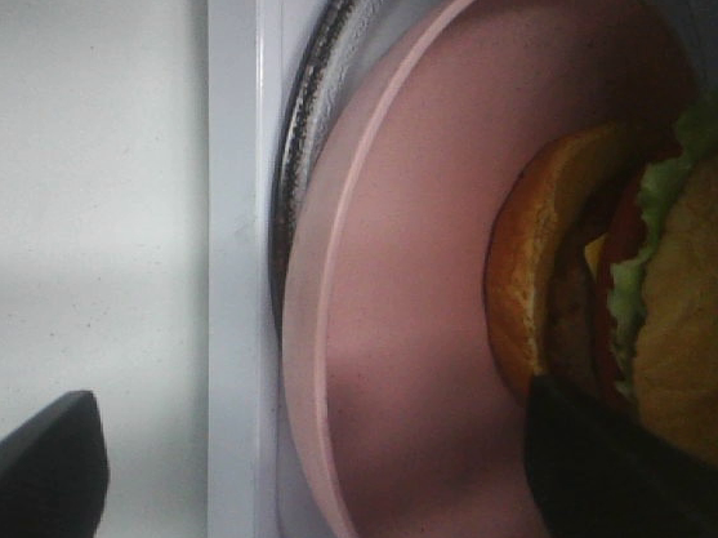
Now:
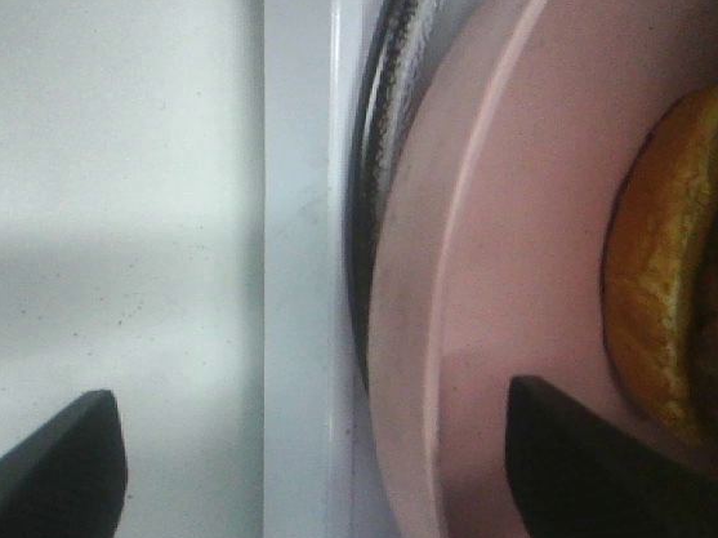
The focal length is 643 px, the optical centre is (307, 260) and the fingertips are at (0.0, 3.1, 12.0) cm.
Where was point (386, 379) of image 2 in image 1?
[294, 366]
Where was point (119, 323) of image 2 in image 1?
[88, 325]
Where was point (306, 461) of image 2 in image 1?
[242, 441]
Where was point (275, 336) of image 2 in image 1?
[216, 334]
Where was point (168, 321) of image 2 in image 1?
[129, 324]
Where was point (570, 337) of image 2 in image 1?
[459, 337]
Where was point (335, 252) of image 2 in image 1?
[261, 265]
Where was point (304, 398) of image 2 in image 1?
[239, 383]
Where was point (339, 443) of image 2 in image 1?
[267, 422]
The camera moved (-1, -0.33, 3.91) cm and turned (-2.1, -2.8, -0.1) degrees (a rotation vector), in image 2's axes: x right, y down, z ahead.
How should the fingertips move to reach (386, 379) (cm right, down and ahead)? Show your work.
Same point in image 1: (294, 366)
Lens distortion: small
With the camera's turn undone = (294, 366) rotated by (2.1, 2.8, 0.1) degrees = (325, 342)
Disparity in x = 325 − 386 = -61 px
Pixels from centre = 325 − 307 = 18 px
Depth = (focal length × move right − pixels from centre × move ahead) / disparity = (643 × (-1) − 18 × 3.91) / (-61) = (-643 − 70.38) / (-61) = -713.38 / (-61) = 11.7 cm
Right of the camera = (x − centre x) × depth / focal length = (386 − 307) × 11.7 / 643 = 1.4 cm
Down from the camera = (y − centre y) × depth / focal length = (379 − 260) × 11.7 / 643 = 2.2 cm
Offset = (right, down, depth) − fingertips = (1.4, 2.2, 11.7) − (0.0, 3.1, 12.0) = (1.4, -0.9, -0.3) cm
Between the fingers? maybe
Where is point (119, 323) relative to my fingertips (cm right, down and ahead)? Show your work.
Same point in image 1: (88, 325)
Lens distortion: small
With the camera's turn undone = (88, 325) rotated by (2.1, 2.8, 0.1) degrees = (123, 300)
Disparity in y = 300 − 323 = -23 px
Pixels from centre = 300 − 260 = 40 px
Depth = (focal length × move down − pixels from centre × move ahead) / disparity = (643 × (-0.33) − 40 × 3.91) / (-23) = (-212.19 − 156.4) / (-23) = -368.59 / (-23) = 16.0 cm
Right of the camera = (x − centre x) × depth / focal length = (119 − 307) × 16.0 / 643 = -4.7 cm
Down from the camera = (y − centre y) × depth / focal length = (323 − 260) × 16.0 / 643 = 1.6 cm
Offset = (right, down, depth) − fingertips = (-4.7, 1.6, 16.0) − (0.0, 3.1, 12.0) = (-4.7, -1.5, 4.0) cm
Between the fingers? no
